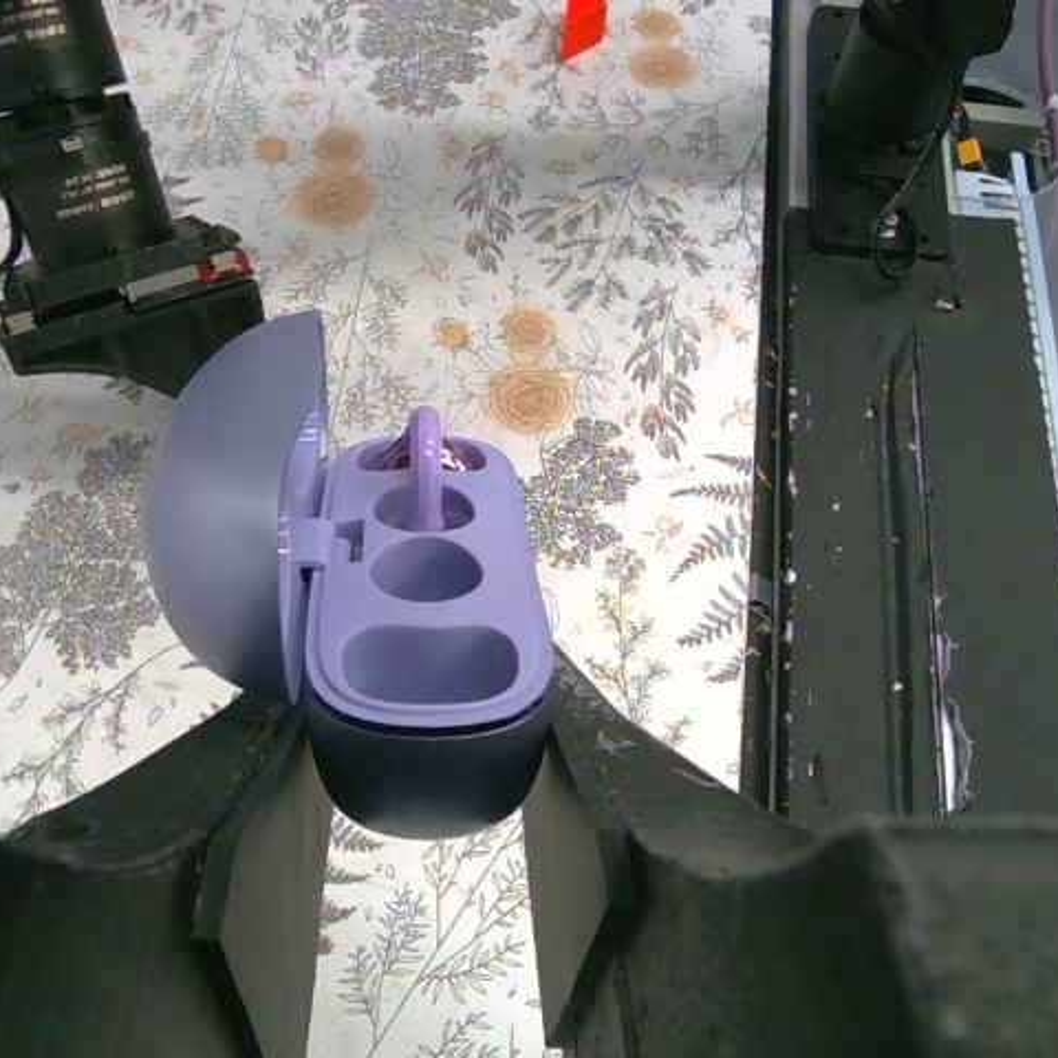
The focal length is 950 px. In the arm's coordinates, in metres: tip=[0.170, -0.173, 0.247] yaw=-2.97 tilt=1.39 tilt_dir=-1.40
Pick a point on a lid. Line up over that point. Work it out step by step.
Lid: pixel (232, 483)
Spot straight below the gripper: (427, 658)
Error right in the picture ≈ -0.018 m
Error up in the picture ≈ -0.001 m
Picture right, in the arm's axes = (cos(yaw), sin(yaw)) = (cos(-2.97), sin(-2.97)) = (-0.985, -0.171)
Picture up, in the arm's axes = (-sin(yaw), cos(yaw)) = (0.171, -0.985)
Move = error right * picture right + error up * picture up = -0.018 * (-0.985, -0.171) + (-0.001) * (0.171, -0.985) = (0.018, 0.004) m
New position = tip + move = (0.170, -0.173) + (0.018, 0.004) = (0.188, -0.169) m
Length of the move = sqrt(0.018^2 + 0.004^2) = 0.018 m
Lined up before the move (within 0.02 m)? 0.018 < 0.02, so yes
